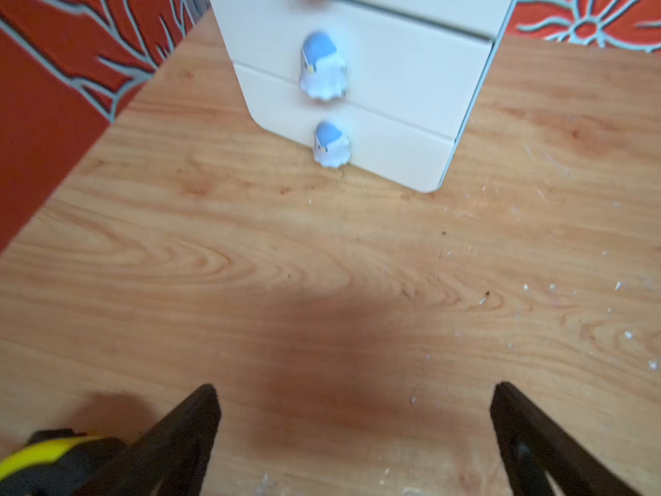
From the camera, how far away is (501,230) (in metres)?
0.199

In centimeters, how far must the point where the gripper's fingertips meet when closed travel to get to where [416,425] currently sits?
7.9

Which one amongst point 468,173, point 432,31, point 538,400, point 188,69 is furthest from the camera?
point 188,69

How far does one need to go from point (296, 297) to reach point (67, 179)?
8.60 inches

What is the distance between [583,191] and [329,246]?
0.212m

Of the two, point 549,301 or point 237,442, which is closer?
point 237,442

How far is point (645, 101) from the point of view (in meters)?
0.254

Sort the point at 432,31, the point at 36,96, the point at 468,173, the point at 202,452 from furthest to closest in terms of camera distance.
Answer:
the point at 36,96
the point at 468,173
the point at 432,31
the point at 202,452

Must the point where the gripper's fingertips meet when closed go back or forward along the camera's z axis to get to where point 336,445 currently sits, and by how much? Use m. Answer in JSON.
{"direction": "forward", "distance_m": 0.053}

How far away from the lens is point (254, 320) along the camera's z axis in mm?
182

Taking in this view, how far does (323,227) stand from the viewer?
20.9 centimetres

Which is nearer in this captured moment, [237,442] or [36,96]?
[237,442]

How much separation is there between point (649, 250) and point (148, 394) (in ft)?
1.128

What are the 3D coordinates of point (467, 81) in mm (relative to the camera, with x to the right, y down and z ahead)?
(70, -80, 135)

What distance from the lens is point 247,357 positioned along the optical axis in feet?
0.565

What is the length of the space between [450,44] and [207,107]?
9.27 inches

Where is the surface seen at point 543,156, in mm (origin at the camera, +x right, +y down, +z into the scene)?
(188, -75, 228)

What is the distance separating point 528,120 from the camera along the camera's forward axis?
0.818ft

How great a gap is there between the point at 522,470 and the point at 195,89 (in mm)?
357

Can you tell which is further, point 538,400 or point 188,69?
point 188,69

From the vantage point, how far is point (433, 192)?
0.714 ft

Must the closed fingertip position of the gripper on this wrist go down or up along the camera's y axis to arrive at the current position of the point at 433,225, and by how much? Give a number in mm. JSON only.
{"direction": "up", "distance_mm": 65}

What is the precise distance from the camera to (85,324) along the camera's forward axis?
7.41 inches

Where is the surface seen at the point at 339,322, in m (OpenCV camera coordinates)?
(0.007, 0.044, 0.177)

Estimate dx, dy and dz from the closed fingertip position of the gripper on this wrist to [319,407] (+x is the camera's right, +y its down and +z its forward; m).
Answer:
(-0.013, 0.035, 0.061)

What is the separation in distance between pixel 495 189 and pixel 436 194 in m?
0.050

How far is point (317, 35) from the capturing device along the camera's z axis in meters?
0.151
